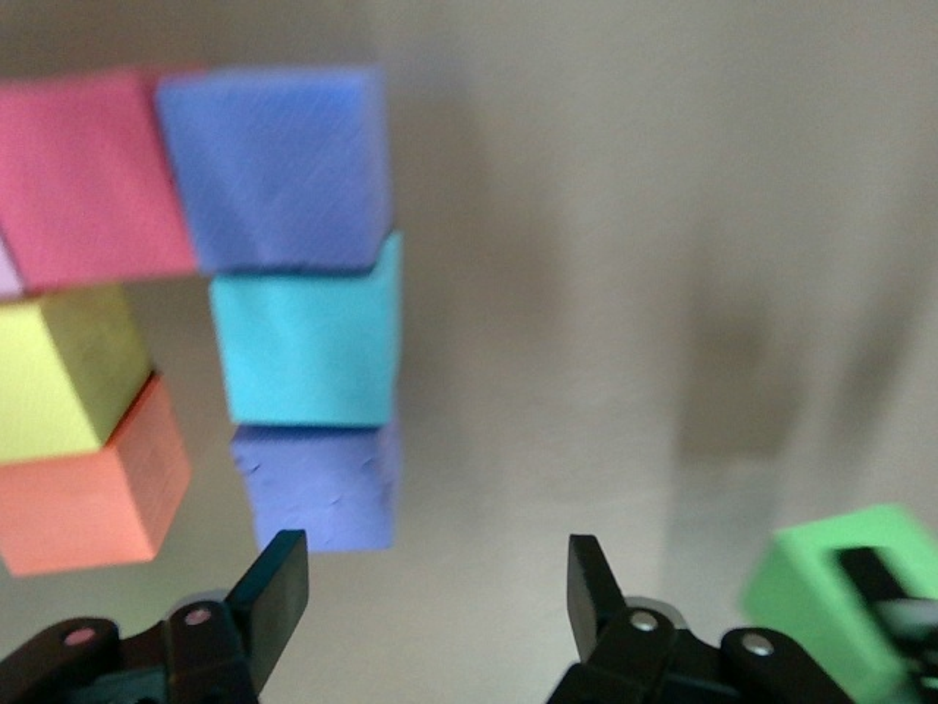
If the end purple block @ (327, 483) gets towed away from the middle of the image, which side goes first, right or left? left
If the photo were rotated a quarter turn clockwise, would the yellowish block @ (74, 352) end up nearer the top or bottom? top
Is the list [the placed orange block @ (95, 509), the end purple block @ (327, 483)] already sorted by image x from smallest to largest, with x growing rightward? yes
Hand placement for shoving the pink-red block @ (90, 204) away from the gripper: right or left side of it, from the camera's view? right
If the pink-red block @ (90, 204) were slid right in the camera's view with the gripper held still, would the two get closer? yes
